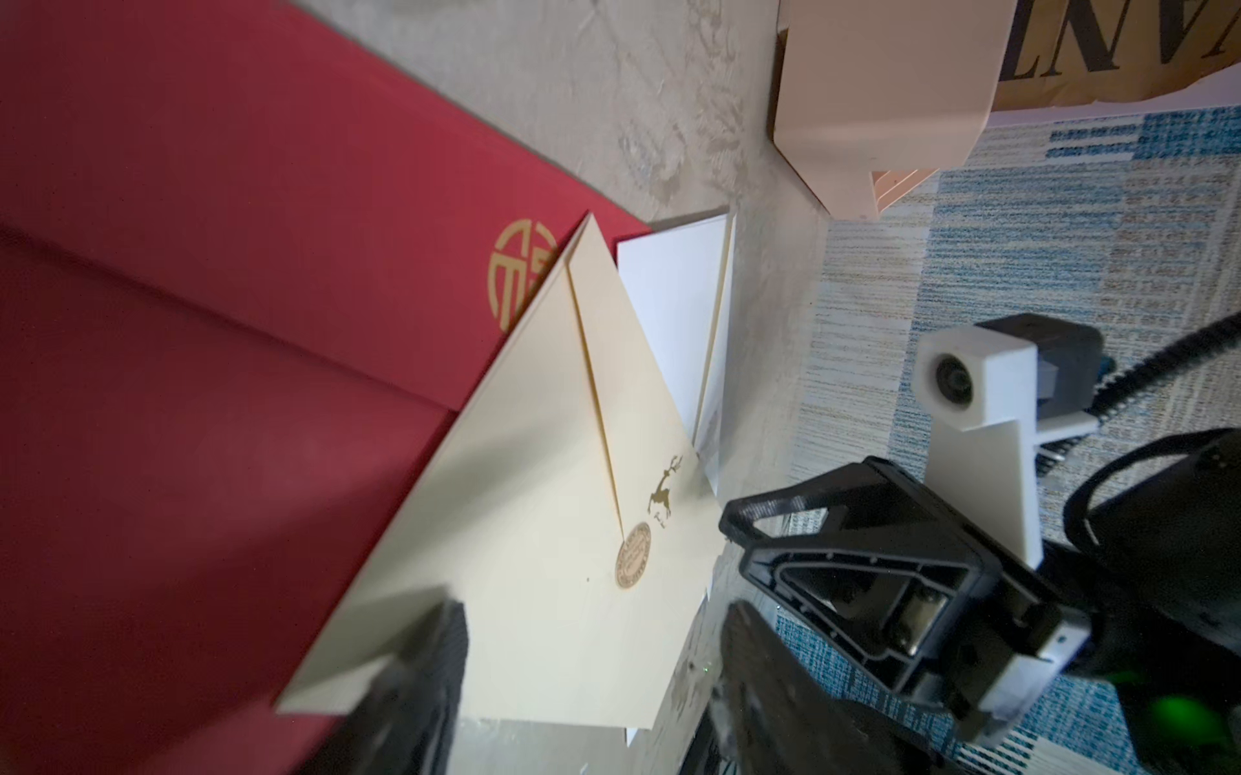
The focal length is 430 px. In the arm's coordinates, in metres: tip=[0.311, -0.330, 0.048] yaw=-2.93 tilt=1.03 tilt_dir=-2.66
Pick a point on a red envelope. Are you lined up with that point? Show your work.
Red envelope: at (278, 240)
Spot straight below the gripper: (507, 574)
Gap right in the picture: about -0.040 m
Gap up in the picture: about 0.074 m
Picture right, in the arm's axes = (cos(yaw), sin(yaw)) = (cos(-2.93), sin(-2.93)) = (-0.978, -0.210)
Picture up, in the arm's axes = (-sin(yaw), cos(yaw)) = (0.210, -0.978)
Move = gap right * picture right + gap up * picture up = -0.040 * (-0.978, -0.210) + 0.074 * (0.210, -0.978) = (0.055, -0.064) m
New position = tip + move = (0.311, -0.330) + (0.055, -0.064) = (0.366, -0.394) m
Distance to move = sqrt(0.055^2 + (-0.064)^2) = 0.084 m
Lined up (within 0.02 m)? 0.084 >= 0.02, so no
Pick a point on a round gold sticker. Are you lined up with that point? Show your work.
Round gold sticker: at (635, 550)
Spot straight below the gripper: (507, 574)
Gap right in the picture: about 0.069 m
Gap up in the picture: about -0.033 m, ignoring height (the point only appears above the landing spot because of the viewpoint)
Picture right, in the arm's axes = (cos(yaw), sin(yaw)) = (cos(-2.93), sin(-2.93)) = (-0.978, -0.210)
Picture up, in the arm's axes = (-sin(yaw), cos(yaw)) = (0.210, -0.978)
Move = gap right * picture right + gap up * picture up = 0.069 * (-0.978, -0.210) + (-0.033) * (0.210, -0.978) = (-0.074, 0.018) m
New position = tip + move = (0.311, -0.330) + (-0.074, 0.018) = (0.237, -0.312) m
Distance to move = sqrt((-0.074)^2 + 0.018^2) = 0.076 m
Lined up (within 0.02 m)? 0.076 >= 0.02, so no
